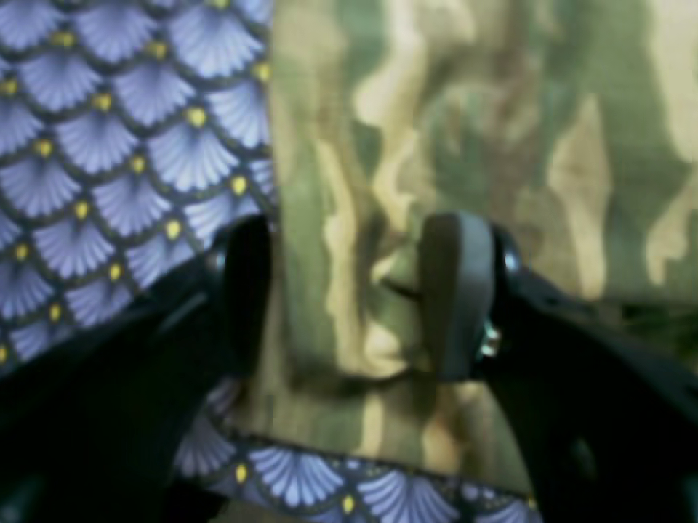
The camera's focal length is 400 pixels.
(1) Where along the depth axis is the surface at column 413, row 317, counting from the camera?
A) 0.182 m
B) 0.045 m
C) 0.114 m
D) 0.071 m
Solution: C
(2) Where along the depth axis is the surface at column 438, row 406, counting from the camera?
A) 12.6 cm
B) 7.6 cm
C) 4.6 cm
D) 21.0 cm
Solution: A
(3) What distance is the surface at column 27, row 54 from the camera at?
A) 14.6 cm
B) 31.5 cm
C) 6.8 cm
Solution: A
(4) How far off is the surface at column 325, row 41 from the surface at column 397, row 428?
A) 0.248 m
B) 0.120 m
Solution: B
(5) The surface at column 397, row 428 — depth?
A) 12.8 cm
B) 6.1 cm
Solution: A
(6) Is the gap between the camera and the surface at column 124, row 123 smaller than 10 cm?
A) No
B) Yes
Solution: A
